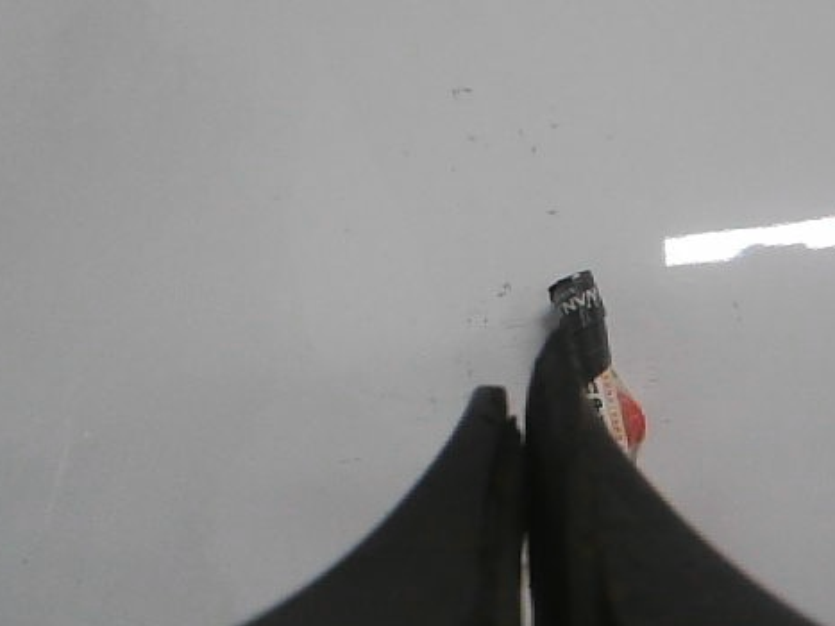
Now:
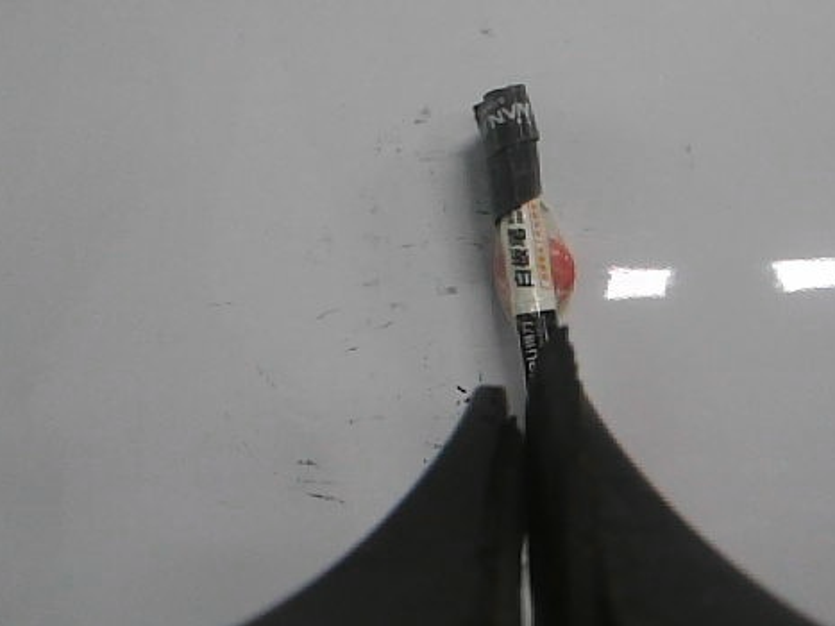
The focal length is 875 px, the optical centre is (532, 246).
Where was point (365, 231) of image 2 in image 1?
[464, 391]
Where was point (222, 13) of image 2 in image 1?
[330, 212]
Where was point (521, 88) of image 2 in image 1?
[588, 274]
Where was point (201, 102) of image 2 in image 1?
[319, 290]
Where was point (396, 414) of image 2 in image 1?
hidden
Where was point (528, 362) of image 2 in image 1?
hidden
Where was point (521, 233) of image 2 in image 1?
[597, 402]
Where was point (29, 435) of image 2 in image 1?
[206, 576]
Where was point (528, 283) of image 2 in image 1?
hidden
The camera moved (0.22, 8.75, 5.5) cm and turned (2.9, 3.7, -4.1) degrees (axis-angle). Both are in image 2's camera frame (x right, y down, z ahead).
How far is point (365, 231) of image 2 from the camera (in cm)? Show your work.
In image 1: (464, 391)
Lens distortion: small
Without the rotation = (464, 391) rotated by (-2.9, -3.7, 4.1) degrees = (394, 431)
Shift in y = 431 - 231 = 200 px
Pixels from centre = 431 - 246 = 185 px
Depth = (focal length * move down - pixels from centre * move ahead) / shift = (875 * 8.75 - 185 * 5.5) / 200 = (7656.25 - 1017.5) / 200 = 6638.75 / 200 = 33.2 cm
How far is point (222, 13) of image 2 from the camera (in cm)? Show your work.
In image 1: (330, 212)
Lens distortion: small
Without the rotation = (330, 212) rotated by (-2.9, -3.7, 4.1) degrees = (271, 239)
Shift in y = 239 - 13 = 226 px
Pixels from centre = 239 - 246 = -7 px
Depth = (focal length * move down - pixels from centre * move ahead) / shift = (875 * 8.75 - (-7) * 5.5) / 226 = (7656.25 - (-38.5)) / 226 = 7694.75 / 226 = 34.0 cm
